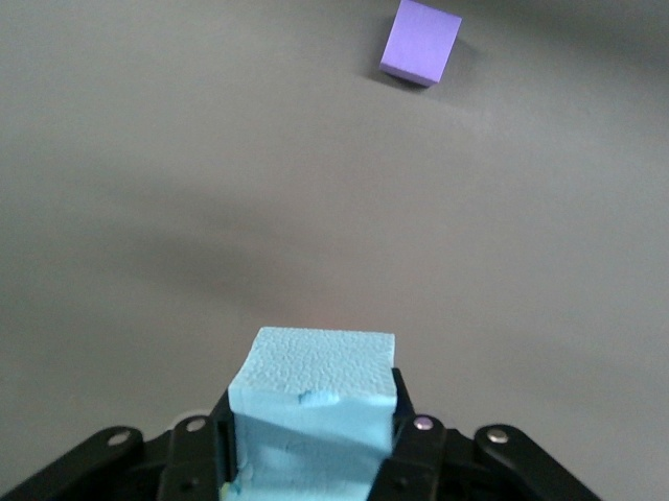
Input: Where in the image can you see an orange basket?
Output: I can't see the orange basket here.
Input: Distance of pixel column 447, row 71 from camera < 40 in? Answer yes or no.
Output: yes
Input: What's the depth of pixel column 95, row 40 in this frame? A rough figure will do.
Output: That's 18 in.
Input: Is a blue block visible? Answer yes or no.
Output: yes
